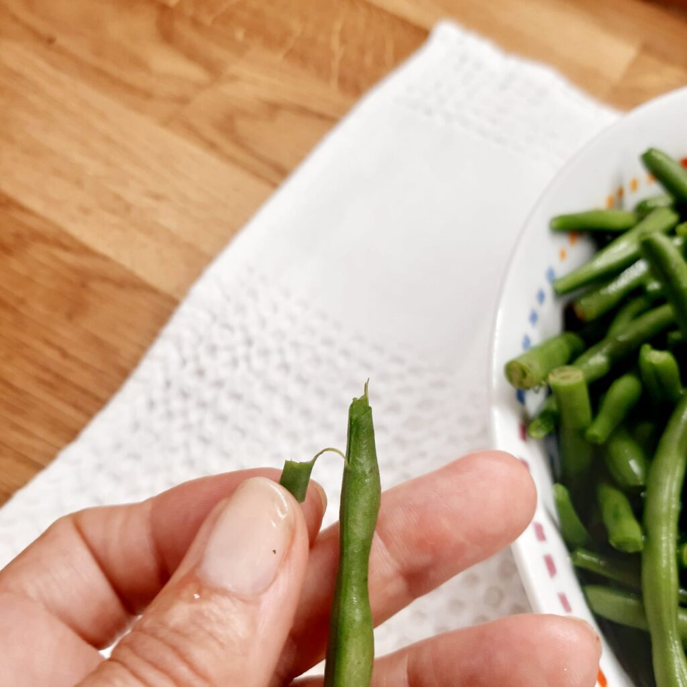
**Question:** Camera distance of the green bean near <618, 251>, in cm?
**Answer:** 35.2 centimetres

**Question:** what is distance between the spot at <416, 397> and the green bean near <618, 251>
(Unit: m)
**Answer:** 0.081 metres

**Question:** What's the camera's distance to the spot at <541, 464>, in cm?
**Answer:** 33.3 centimetres

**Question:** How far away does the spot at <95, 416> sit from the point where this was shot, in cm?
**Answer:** 37.7 centimetres

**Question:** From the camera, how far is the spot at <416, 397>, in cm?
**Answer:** 38.7 centimetres

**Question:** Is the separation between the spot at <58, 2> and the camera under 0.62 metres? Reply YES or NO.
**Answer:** YES

